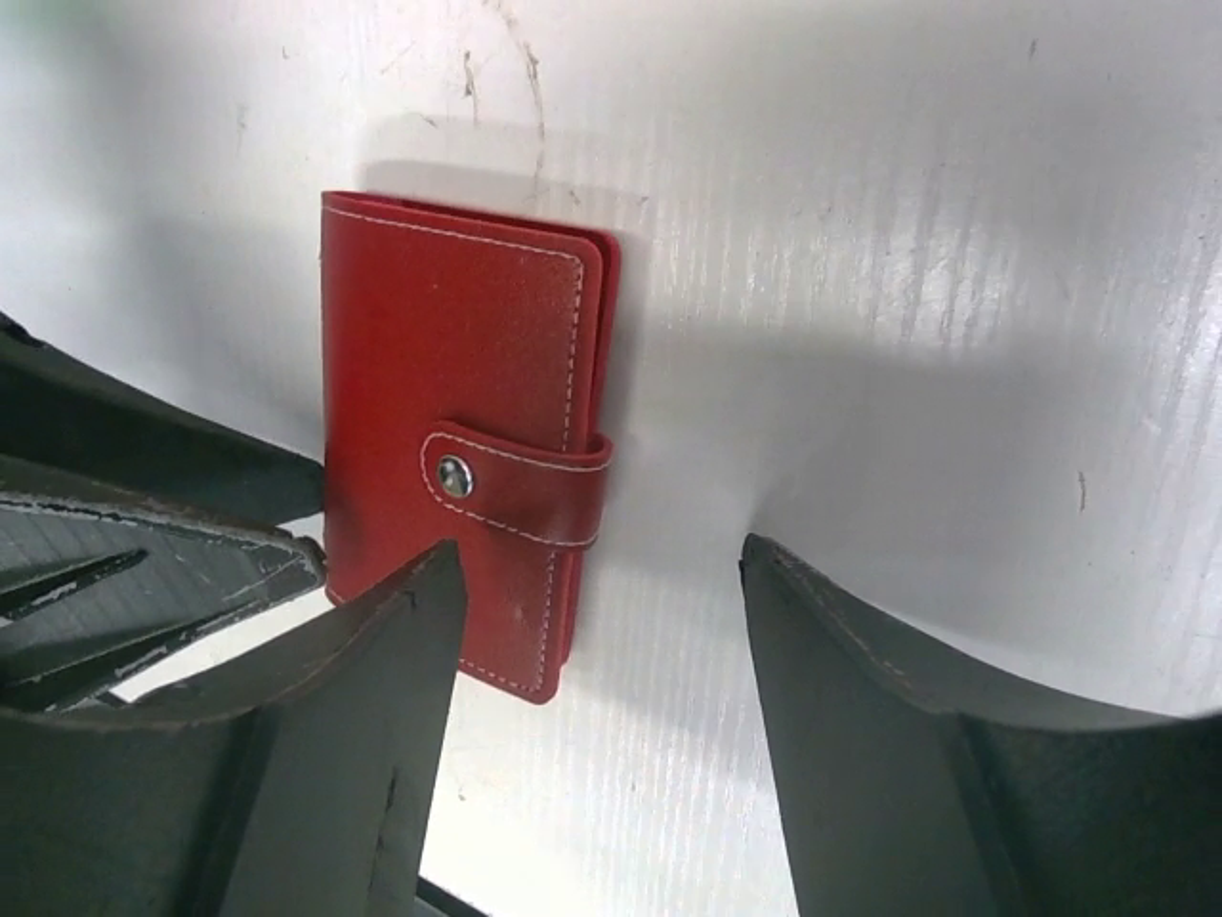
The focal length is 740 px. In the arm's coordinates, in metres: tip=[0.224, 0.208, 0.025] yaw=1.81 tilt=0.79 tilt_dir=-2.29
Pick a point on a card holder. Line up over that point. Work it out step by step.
Card holder: at (464, 319)
Spot straight below the gripper: (642, 521)
Error right in the image ≈ -0.035 m
Error up in the image ≈ 0.043 m
Image right, in the arm's axes = (cos(yaw), sin(yaw)) = (cos(1.81), sin(1.81)) = (-0.237, 0.972)
Image up, in the arm's axes = (-sin(yaw), cos(yaw)) = (-0.972, -0.237)
Move = error right * image right + error up * image up = -0.035 * (-0.237, 0.972) + 0.043 * (-0.972, -0.237) = (-0.034, -0.044) m
New position = tip + move = (0.224, 0.208) + (-0.034, -0.044) = (0.190, 0.164) m
Distance to move = sqrt((-0.034)^2 + (-0.044)^2) = 0.056 m
Lined up already (within 0.02 m)? 0.056 >= 0.02, so no
